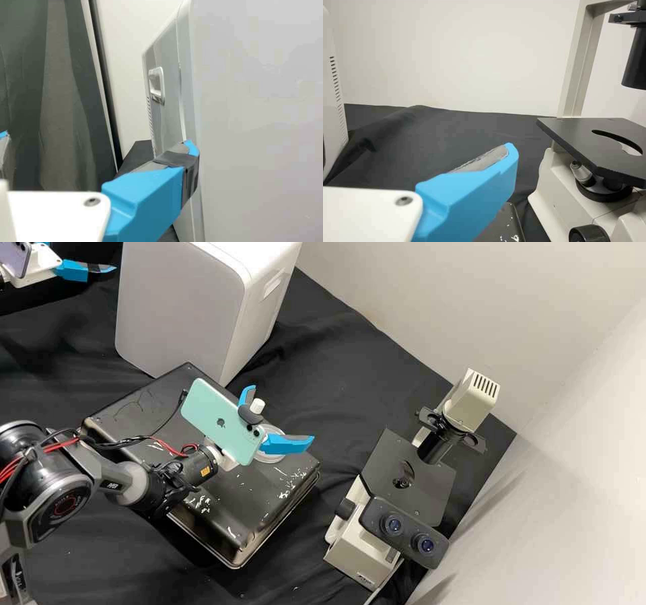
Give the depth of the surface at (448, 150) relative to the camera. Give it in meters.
0.696 m

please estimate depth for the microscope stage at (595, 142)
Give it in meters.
0.310 m

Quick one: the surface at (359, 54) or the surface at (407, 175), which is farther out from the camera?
the surface at (359, 54)

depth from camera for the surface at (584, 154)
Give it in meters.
0.268 m

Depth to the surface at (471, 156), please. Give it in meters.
0.670 m

